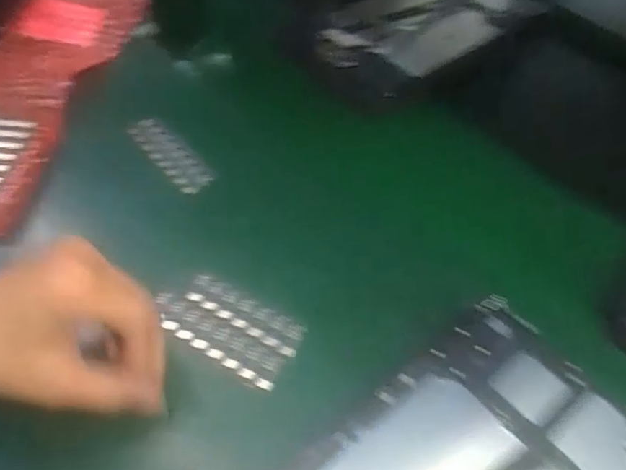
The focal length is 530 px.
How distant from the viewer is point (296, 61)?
49.3 centimetres

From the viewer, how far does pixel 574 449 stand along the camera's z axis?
271mm

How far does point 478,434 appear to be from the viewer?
0.895ft

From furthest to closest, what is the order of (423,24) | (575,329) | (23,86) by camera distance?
1. (423,24)
2. (23,86)
3. (575,329)

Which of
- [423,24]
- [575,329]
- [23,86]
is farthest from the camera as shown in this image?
[423,24]

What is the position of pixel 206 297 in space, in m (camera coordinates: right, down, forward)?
(-0.070, 0.041, 0.350)

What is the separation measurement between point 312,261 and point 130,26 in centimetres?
30.2

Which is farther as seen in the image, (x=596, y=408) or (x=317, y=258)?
(x=317, y=258)

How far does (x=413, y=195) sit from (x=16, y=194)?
13.52 inches

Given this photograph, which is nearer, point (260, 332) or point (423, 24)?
point (260, 332)

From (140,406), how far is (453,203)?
361mm

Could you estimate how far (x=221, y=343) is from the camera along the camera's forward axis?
330 mm

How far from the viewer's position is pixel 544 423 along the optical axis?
0.280 meters

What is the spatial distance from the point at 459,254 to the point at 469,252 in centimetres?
1.1

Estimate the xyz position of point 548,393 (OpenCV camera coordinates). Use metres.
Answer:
(0.128, 0.086, 0.290)

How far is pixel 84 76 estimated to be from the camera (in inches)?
18.60

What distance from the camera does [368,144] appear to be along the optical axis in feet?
1.638

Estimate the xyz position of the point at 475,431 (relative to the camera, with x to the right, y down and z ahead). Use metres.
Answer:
(0.084, 0.101, 0.274)

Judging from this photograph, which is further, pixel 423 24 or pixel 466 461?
pixel 423 24

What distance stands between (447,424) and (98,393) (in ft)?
0.583

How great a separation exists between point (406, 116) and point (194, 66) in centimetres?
20.2

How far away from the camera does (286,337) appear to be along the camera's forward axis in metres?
0.335

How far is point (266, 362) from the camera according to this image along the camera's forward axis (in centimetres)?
32.2
